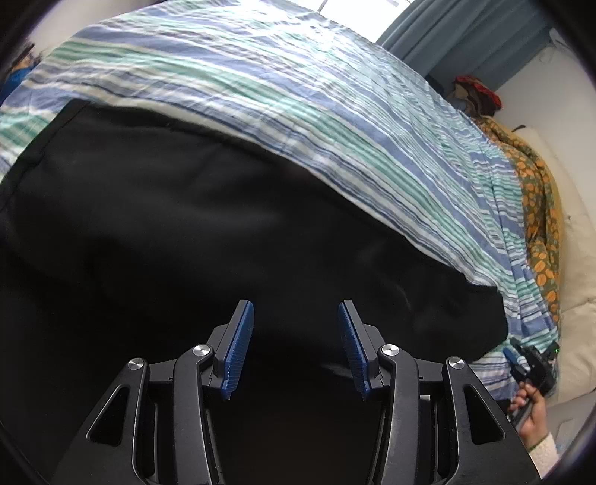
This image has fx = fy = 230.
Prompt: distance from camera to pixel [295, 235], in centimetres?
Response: 20.6

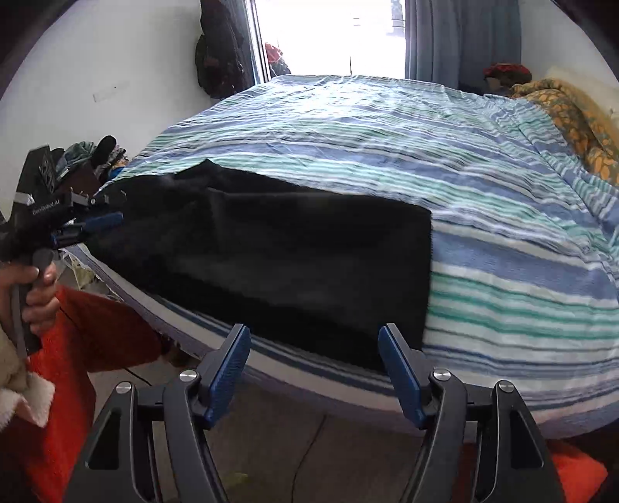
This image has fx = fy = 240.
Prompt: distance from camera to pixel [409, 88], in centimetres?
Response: 98.3

